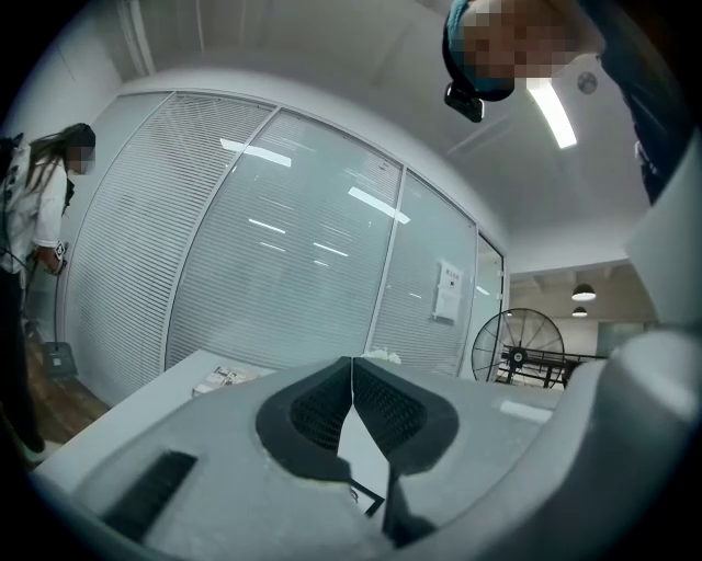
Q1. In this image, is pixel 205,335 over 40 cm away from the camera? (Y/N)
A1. Y

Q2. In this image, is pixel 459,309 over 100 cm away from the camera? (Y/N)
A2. Y

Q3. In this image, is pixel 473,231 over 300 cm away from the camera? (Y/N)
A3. N

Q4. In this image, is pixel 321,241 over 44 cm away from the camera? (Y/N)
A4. Y

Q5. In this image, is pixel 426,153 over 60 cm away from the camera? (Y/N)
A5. Y

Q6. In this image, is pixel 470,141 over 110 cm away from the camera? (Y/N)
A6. Y

